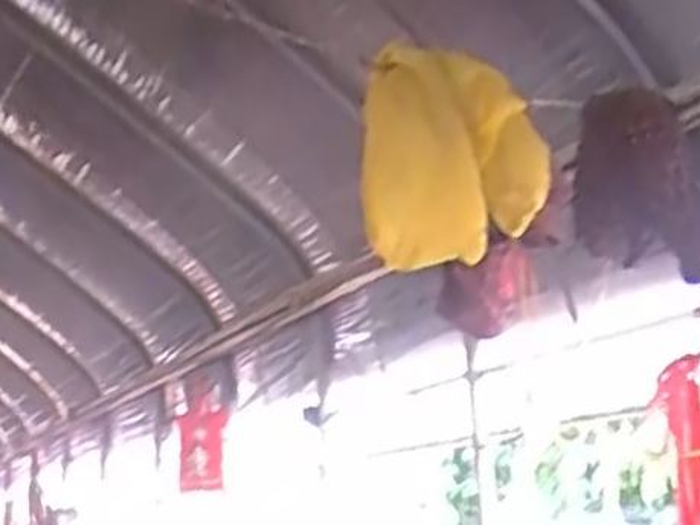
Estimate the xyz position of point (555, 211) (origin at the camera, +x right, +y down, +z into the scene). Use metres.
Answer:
(0.399, -0.099, 1.939)

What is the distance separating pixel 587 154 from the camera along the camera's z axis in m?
1.880

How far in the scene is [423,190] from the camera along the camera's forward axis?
135.5 centimetres

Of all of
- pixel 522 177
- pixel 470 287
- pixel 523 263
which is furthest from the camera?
pixel 523 263

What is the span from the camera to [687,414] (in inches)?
90.05

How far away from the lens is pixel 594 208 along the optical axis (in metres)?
1.878

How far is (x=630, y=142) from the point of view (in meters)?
1.896

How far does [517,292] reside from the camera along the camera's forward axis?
2711mm

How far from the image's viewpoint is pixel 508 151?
4.999ft

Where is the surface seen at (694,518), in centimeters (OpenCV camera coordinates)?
(75.2, 55.7, 219.3)

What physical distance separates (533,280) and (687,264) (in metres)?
0.730

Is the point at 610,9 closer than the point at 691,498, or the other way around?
the point at 691,498

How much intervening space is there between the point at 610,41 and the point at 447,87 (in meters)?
1.376

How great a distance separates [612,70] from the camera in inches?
111.55

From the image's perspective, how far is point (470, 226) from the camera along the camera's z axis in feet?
4.496

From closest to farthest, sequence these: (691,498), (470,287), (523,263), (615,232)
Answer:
(470,287), (615,232), (691,498), (523,263)

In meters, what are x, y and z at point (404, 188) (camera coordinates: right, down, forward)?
(0.075, -0.101, 1.363)

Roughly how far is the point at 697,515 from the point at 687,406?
24.6 cm

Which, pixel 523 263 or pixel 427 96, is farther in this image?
pixel 523 263

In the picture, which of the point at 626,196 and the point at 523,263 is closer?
the point at 626,196

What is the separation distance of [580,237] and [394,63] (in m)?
0.553

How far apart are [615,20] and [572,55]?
0.149 m

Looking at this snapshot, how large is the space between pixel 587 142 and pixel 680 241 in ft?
1.100
